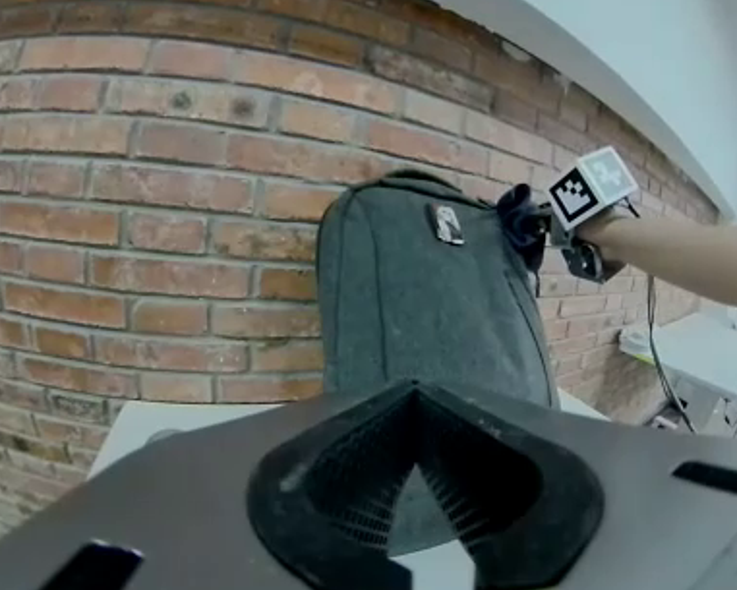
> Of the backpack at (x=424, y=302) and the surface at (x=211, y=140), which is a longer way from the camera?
The surface at (x=211, y=140).
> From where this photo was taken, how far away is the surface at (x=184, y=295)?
Roughly 38.2 centimetres.
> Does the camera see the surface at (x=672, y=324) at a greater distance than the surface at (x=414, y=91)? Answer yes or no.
Yes.
